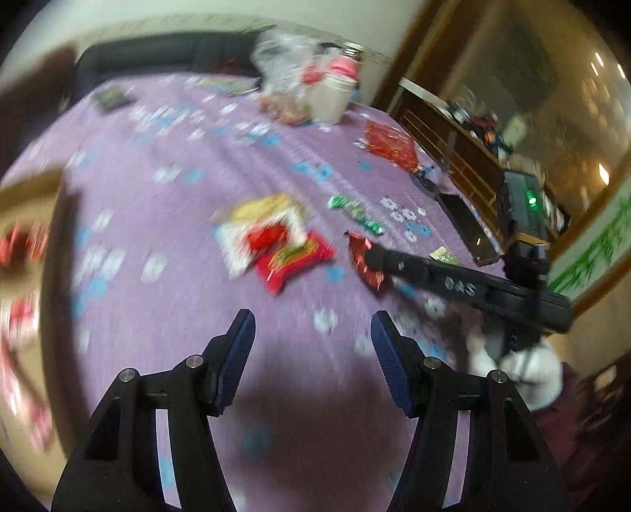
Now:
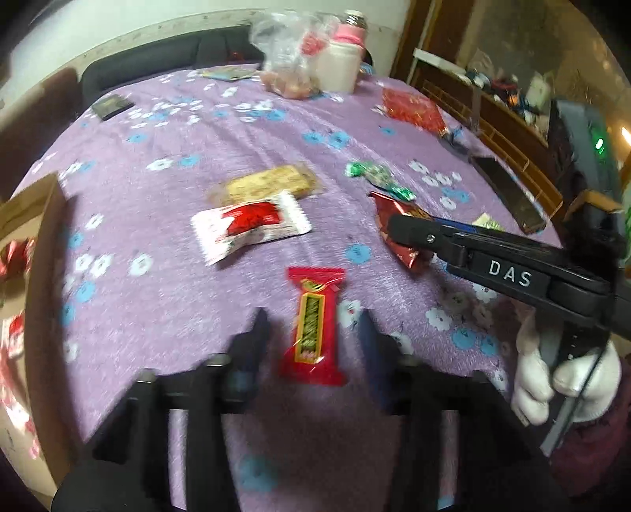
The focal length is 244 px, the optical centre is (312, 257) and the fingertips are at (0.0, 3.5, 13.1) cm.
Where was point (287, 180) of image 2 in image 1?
[281, 208]
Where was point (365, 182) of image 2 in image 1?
[343, 213]
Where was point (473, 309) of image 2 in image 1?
[423, 324]
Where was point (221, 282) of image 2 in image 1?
[227, 289]
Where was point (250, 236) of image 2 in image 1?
[253, 253]
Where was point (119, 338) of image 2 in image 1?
[134, 332]
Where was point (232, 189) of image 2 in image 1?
[235, 209]
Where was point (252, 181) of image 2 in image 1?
[253, 206]
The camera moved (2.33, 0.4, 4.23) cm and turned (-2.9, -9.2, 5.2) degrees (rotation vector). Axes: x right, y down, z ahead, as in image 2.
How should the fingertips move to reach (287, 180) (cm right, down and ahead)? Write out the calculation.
Same point in image 1: (281, 208)
Lens distortion: small
Corrected for the turn = (281, 208) rotated by (2.9, 9.2, -5.2) degrees = (315, 197)
Shift in x = 315 - 287 = 28 px
Pixels from centre = 315 - 312 = 3 px
Depth = (focal length · move right - pixels from centre · move ahead) / shift = (244 · 2.33 - 3 · 4.23) / 28 = (568.52 - 12.69) / 28 = 555.83 / 28 = 19.9 cm
Right of the camera ≈ -2.1 cm
Down from the camera ≈ -6.5 cm
From the fingertips = (right, down, depth) - fingertips = (-2.1, -6.5, 19.9) - (0.0, 3.5, 13.1) = (-2.1, -10.0, 6.8) cm
Would the fingertips close on that exact spot? no
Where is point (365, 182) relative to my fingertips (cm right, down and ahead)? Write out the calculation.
Same point in image 1: (343, 213)
Lens distortion: too large to triangulate
Depth by eye ≈ 22.7 cm
Right of the camera ≈ 5.2 cm
Down from the camera ≈ -7.4 cm
From the fingertips = (right, down, depth) - fingertips = (5.2, -7.4, 22.7) - (0.0, 3.5, 13.1) = (5.2, -10.9, 9.6) cm
Would the fingertips close on that exact spot? no
